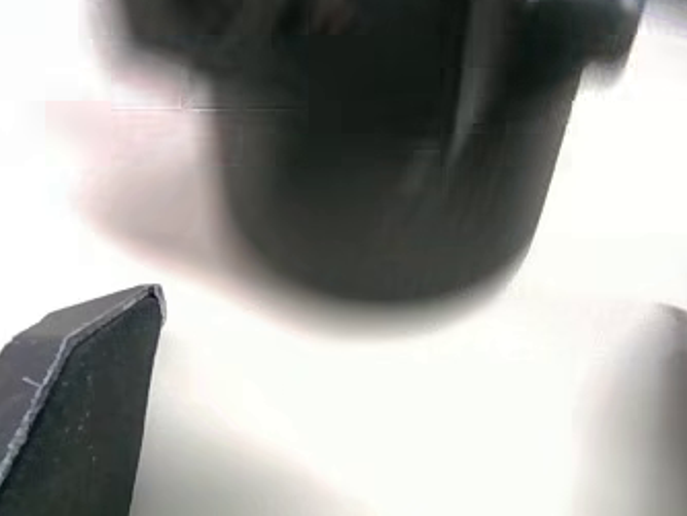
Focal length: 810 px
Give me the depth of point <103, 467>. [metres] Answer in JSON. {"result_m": 0.082}
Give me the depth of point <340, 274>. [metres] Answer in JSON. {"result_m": 0.104}
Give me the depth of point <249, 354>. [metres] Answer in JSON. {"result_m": 0.102}
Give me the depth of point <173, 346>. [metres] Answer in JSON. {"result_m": 0.103}
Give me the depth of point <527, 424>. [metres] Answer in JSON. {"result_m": 0.096}
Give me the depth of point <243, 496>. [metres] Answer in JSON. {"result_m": 0.090}
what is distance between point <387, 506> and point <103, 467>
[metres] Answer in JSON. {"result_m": 0.031}
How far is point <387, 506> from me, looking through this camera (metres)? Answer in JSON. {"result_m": 0.090}
